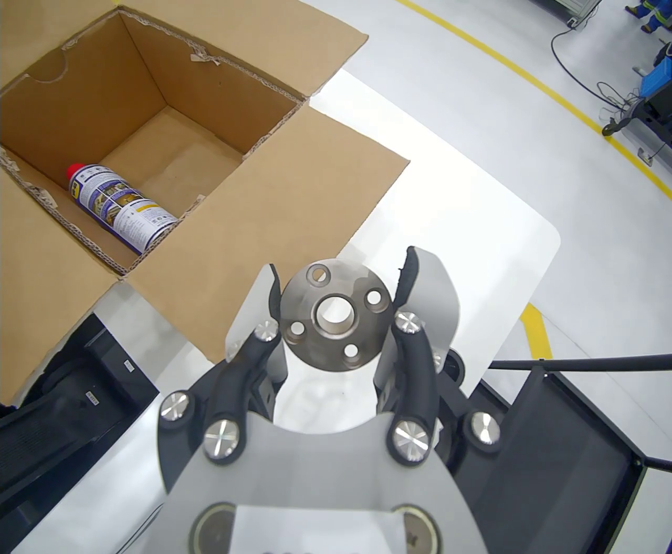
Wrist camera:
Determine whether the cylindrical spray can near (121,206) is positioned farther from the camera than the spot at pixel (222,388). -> yes
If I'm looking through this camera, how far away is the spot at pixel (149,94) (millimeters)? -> 389 millimeters
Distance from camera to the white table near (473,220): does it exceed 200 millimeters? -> yes
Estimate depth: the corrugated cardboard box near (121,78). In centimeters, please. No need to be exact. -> 34 centimeters
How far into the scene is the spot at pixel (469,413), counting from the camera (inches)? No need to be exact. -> 3 inches
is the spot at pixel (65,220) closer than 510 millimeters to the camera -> yes
